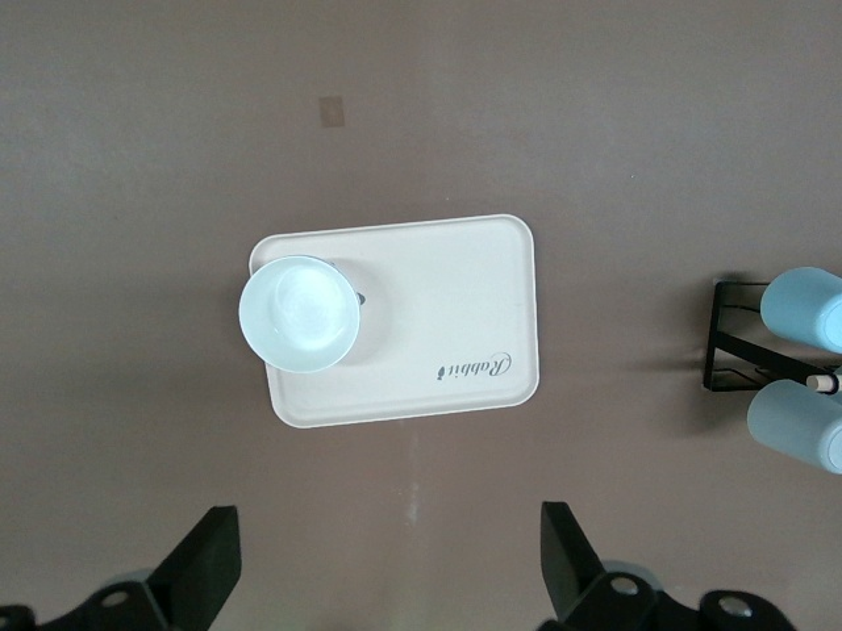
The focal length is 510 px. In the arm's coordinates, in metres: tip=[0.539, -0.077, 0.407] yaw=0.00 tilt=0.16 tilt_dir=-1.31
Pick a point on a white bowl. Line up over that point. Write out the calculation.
White bowl: at (299, 305)
Spot straight below the gripper: (400, 289)
Gap right in the picture ≈ -0.108 m
Gap up in the picture ≈ -0.011 m
Picture right, in the arm's axes = (cos(yaw), sin(yaw)) = (cos(0.00), sin(0.00)) = (1.000, 0.000)
Picture up, in the arm's axes = (-sin(yaw), cos(yaw)) = (0.000, 1.000)
Move = gap right * picture right + gap up * picture up = -0.108 * (1.000, 0.000) + (-0.011) * (0.000, 1.000) = (-0.108, -0.011) m
Goal = tip + move = (0.539, -0.077) + (-0.108, -0.011) = (0.431, -0.088) m
Distance to move = sqrt((-0.108)^2 + (-0.011)^2) = 0.109 m
Lined up before moving (within 0.02 m)? 0.109 >= 0.02, so no
